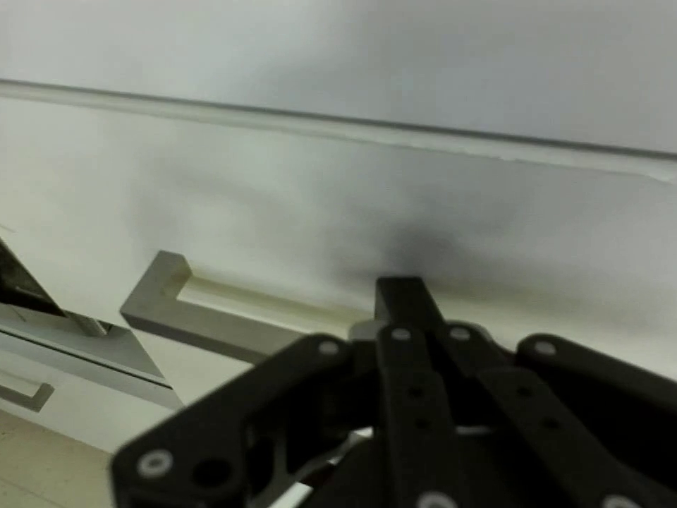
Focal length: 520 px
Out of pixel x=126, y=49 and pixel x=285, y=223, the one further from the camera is pixel x=285, y=223.
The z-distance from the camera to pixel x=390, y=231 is 16.1 cm.
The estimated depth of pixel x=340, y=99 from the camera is 13.5 cm.
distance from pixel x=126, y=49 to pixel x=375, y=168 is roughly 7.8 cm
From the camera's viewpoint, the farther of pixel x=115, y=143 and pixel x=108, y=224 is pixel x=108, y=224.
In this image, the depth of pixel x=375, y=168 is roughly 14.4 cm.
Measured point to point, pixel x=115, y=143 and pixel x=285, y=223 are 6.3 cm apart.
